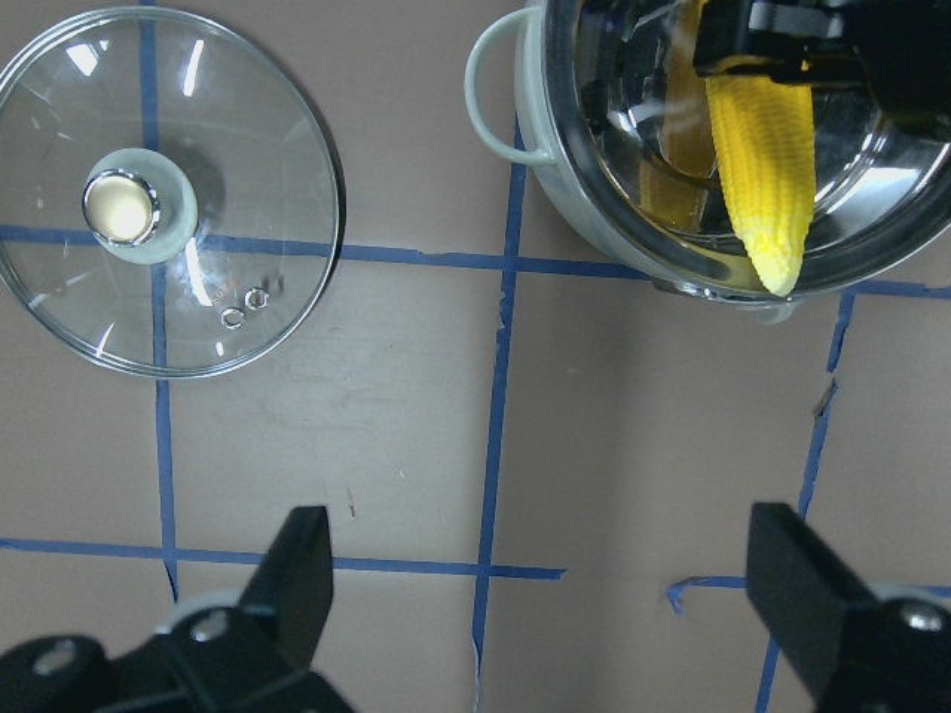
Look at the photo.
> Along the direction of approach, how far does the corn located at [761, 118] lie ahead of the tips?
19.7 cm forward.
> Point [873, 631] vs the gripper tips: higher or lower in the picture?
In the picture, point [873, 631] appears lower than the gripper tips.
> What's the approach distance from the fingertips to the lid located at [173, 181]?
Around 27.8 cm forward.
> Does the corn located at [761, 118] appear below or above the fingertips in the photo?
In the photo, the corn located at [761, 118] is above the fingertips.
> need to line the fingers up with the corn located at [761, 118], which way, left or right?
Right for the corn located at [761, 118].
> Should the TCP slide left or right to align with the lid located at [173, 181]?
Looks like left.
